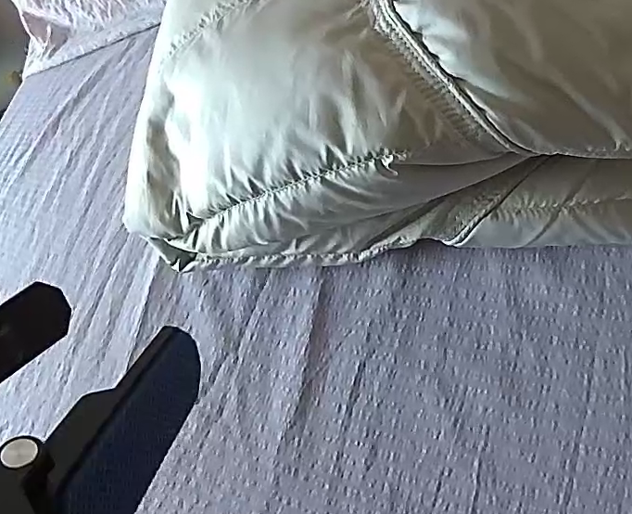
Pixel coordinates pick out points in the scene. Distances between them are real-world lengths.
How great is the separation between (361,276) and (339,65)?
9.2cm

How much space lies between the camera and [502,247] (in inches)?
8.58

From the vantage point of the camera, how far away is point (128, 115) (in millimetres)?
425

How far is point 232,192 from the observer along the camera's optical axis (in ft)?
0.799

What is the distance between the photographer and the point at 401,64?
0.201 m

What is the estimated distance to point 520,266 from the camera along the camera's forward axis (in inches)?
8.59

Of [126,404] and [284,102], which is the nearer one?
[126,404]

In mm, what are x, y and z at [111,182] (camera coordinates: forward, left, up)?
(381, 146, 47)

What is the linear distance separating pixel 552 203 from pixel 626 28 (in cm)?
7.1

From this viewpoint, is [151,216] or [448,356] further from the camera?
[151,216]

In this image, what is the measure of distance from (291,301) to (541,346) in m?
0.114

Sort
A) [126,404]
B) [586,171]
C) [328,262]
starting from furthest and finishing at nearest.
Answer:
1. [328,262]
2. [586,171]
3. [126,404]

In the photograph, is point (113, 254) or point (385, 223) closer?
point (385, 223)

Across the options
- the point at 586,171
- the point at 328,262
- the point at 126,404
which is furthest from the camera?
the point at 328,262

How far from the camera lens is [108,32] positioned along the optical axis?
1.746 feet

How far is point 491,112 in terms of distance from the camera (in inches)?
7.33

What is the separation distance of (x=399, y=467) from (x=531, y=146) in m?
0.128

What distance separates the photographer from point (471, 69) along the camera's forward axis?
0.185 metres

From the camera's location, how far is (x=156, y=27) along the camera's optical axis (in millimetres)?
497

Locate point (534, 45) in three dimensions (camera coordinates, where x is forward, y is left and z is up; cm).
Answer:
(17.5, -7.4, 7.2)

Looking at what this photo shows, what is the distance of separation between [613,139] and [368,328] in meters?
0.125

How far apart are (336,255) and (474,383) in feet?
0.275

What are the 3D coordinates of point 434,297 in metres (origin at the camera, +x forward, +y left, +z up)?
(0.231, -0.048, -0.017)
